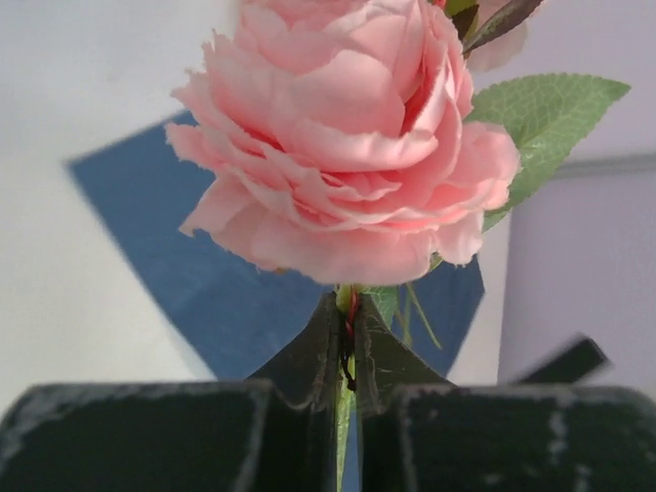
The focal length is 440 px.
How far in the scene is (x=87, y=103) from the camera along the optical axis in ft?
1.03

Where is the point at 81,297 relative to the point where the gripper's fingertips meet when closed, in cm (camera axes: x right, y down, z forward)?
(-17.5, 1.7, 16.0)

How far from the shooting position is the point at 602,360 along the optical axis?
246 millimetres

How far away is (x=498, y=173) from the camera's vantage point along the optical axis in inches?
3.56

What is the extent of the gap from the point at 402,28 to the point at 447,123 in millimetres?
20

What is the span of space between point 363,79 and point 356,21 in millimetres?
12

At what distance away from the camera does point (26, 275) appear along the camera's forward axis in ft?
0.94

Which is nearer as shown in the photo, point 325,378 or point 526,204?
point 325,378

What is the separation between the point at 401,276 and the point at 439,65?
4.3cm

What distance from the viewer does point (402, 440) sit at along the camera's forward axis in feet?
0.11

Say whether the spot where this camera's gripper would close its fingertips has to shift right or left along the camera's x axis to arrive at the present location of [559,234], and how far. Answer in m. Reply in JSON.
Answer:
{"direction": "right", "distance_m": 0.510}

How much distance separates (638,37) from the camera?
69.3cm

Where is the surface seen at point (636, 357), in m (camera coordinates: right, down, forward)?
(0.597, 0.216, 0.813)

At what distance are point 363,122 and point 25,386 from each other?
0.992ft

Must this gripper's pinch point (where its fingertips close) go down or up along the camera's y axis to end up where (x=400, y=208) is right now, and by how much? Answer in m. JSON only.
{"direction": "up", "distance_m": 0.026}

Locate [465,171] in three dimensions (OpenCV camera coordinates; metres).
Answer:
(0.029, -0.016, 0.091)

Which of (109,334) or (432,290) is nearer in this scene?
(109,334)

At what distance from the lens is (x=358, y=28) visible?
83mm

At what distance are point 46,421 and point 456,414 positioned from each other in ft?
0.10

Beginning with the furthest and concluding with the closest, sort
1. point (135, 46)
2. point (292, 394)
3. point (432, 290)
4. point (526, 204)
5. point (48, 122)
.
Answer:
point (526, 204) → point (432, 290) → point (135, 46) → point (48, 122) → point (292, 394)

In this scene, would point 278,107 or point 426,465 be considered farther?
point 278,107

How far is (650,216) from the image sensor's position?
0.85 metres

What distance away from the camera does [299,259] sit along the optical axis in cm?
9.2

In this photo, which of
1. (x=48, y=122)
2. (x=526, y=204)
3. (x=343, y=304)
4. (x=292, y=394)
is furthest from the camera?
(x=526, y=204)

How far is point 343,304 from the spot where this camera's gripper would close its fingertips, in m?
0.02

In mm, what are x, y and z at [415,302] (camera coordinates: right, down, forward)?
(132, 85, 653)

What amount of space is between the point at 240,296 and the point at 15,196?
187 mm
